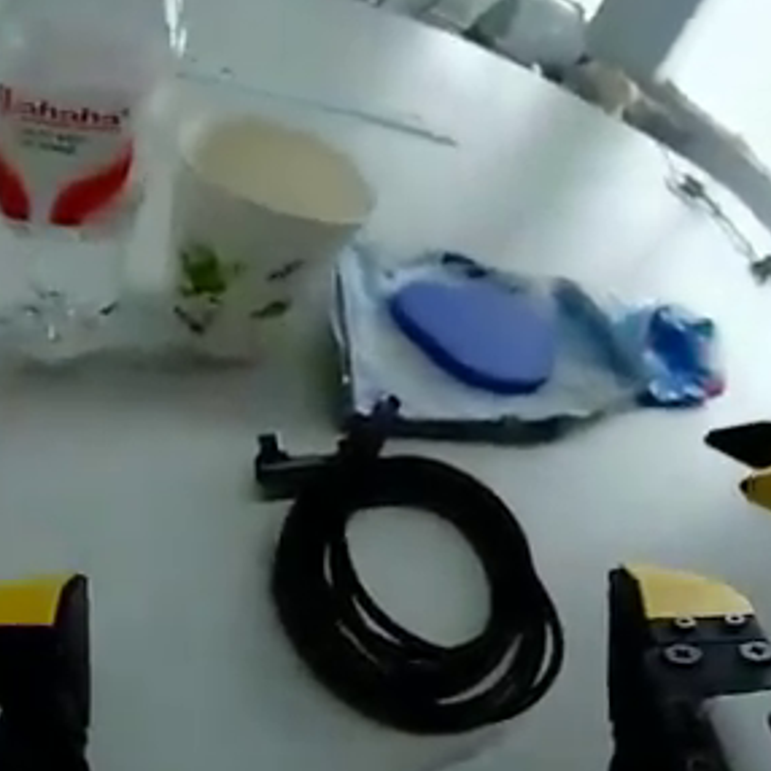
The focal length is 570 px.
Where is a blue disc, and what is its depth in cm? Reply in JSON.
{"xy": [478, 332], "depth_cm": 29.6}
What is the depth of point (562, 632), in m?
0.18
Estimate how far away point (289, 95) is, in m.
0.45
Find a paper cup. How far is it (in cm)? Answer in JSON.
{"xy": [233, 279], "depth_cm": 19.3}
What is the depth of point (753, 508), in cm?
31.9
